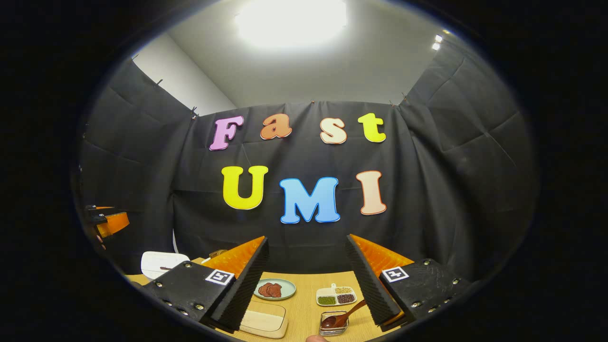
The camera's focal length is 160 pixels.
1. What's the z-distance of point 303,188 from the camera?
about 92.6 cm
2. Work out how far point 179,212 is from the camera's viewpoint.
about 82.6 cm
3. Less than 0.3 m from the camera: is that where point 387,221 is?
no
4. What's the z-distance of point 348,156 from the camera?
about 96.8 cm
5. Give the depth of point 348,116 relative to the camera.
about 106.7 cm
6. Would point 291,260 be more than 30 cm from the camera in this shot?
yes
